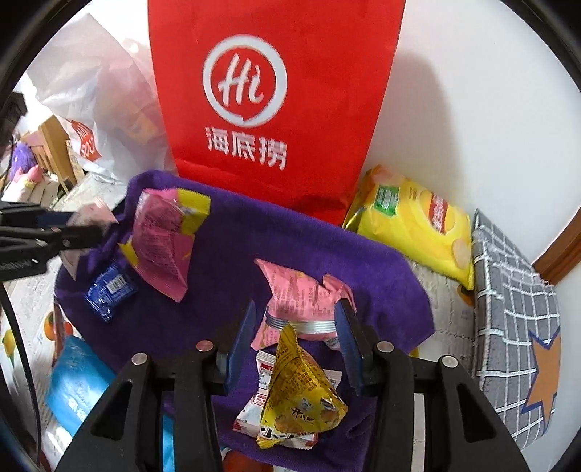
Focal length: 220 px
The spot at (378,411) has a depth from the camera of 0.05 metres.
The segment joining the spot at (213,370) and the spot at (419,116) has a length of 0.31 metres.
For the spot at (419,116) versus the spot at (367,430), the deeper object is the spot at (419,116).
Seen from the camera, the spot at (341,248) lies at a depth of 0.22 metres.
From the lens, the spot at (278,371) is about 0.11 metres away.
